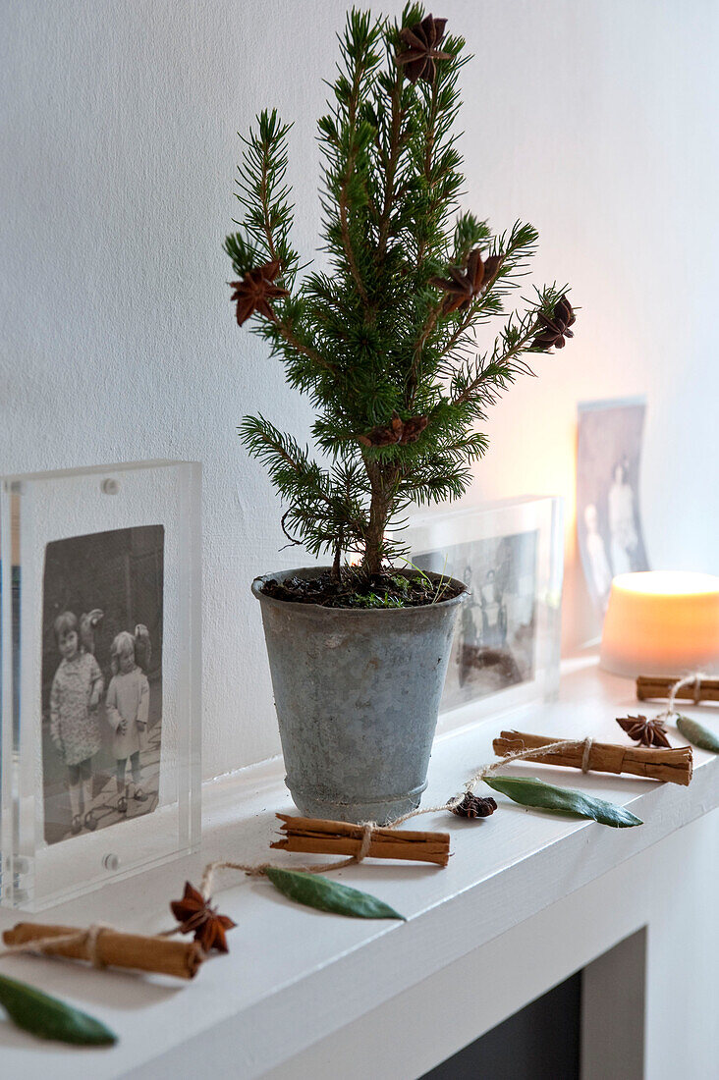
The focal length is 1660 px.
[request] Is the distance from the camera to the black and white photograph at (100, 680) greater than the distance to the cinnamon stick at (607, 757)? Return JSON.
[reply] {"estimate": false}
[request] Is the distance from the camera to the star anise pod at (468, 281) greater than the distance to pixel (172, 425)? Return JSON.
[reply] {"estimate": false}
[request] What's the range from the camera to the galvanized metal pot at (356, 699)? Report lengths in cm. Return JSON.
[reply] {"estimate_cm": 72.6}
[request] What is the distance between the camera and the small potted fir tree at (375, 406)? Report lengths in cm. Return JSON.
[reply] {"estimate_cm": 70.7}
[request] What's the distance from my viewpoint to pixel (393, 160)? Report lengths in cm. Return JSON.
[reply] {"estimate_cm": 70.9}
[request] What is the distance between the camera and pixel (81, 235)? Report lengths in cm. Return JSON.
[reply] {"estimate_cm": 73.8}
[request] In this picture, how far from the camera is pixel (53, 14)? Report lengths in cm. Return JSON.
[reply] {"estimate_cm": 71.7}
